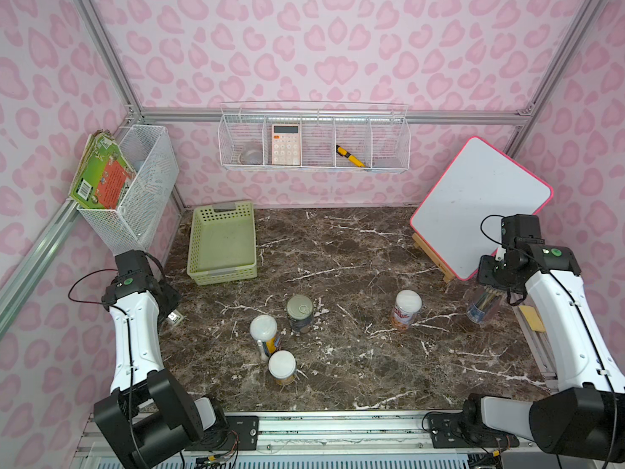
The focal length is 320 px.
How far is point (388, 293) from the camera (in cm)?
99.0
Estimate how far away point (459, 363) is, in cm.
85.3
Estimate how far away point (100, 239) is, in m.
0.766
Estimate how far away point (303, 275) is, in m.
1.033
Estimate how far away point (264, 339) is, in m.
0.757
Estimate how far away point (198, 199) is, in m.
1.253
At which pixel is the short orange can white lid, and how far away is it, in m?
(282, 363), 0.787 m
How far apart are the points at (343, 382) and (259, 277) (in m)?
0.413
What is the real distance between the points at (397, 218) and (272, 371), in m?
0.713
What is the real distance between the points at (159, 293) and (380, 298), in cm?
63.1
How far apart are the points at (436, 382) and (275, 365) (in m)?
0.424
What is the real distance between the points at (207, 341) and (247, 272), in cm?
22.9
